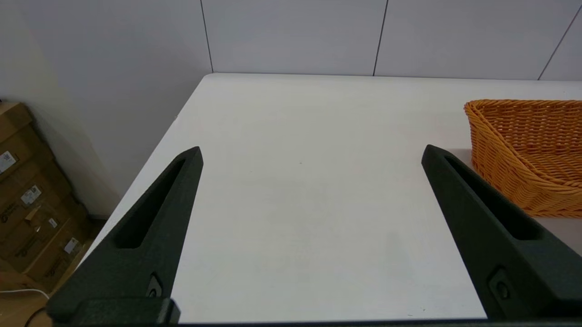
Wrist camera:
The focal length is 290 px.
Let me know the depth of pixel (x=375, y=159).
Roughly 18.3 inches
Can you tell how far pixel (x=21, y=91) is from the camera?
Roughly 32.5 inches
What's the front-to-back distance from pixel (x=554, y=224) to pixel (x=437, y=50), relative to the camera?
Roughly 12.2 inches
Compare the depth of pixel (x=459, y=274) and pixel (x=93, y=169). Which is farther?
Pixel (x=93, y=169)
